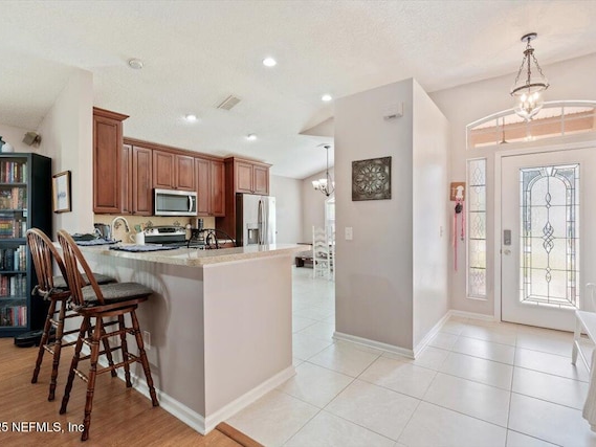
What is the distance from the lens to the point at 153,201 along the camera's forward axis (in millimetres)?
4892

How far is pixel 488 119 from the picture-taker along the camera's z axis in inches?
145

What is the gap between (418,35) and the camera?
9.21ft

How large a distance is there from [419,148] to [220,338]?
2325 millimetres

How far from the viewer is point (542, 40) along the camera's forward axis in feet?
9.43

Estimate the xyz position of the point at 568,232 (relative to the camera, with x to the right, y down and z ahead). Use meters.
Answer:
(2.91, 0.10, 3.24)

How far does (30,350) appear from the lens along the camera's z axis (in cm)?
302

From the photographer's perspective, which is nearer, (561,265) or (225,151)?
(561,265)

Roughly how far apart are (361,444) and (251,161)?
5.33 meters

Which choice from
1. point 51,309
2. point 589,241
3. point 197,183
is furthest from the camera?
point 197,183

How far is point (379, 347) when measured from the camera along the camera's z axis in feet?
9.47

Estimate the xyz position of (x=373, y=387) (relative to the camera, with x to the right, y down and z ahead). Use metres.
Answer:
(0.55, 1.20, 2.23)

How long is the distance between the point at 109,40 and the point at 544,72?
445 centimetres

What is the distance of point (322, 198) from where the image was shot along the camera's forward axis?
8.45 metres

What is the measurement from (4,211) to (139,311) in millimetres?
2615

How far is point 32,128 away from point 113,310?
3956 mm

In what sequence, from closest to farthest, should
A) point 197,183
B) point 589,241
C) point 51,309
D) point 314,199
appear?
1. point 51,309
2. point 589,241
3. point 197,183
4. point 314,199

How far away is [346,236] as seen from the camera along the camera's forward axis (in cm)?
314

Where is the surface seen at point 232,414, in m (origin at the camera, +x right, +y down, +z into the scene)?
(-0.41, 1.19, 1.92)

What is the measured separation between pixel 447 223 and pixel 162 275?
10.9 ft

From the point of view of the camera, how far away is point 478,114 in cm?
371

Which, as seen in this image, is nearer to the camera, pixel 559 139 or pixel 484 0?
pixel 484 0
